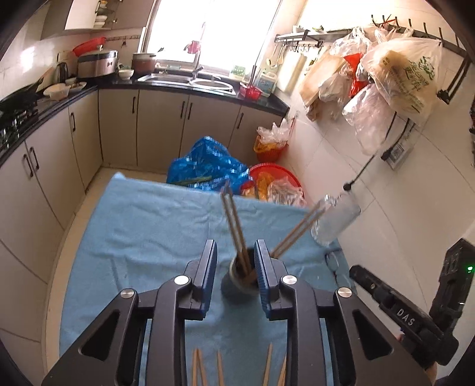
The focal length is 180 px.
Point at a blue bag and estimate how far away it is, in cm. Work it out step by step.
Location: (207, 166)
Endpoints: (178, 157), (249, 171)
Size in pixels = sqrt((249 - 178)**2 + (171 - 157)**2) = 72 px
Physical size ~ 30.3 cm
Depth = focal length * physical size / size in pixels = 180 * 30.3 / 72 = 75.8 cm
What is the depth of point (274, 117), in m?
1.244
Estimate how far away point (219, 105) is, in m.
1.146
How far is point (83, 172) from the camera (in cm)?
100.5
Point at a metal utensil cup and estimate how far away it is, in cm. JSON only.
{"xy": [237, 283], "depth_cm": 26.3}
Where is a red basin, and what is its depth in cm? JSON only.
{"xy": [276, 180], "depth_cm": 93.3}
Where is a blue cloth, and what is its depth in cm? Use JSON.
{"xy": [143, 232], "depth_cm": 35.4}
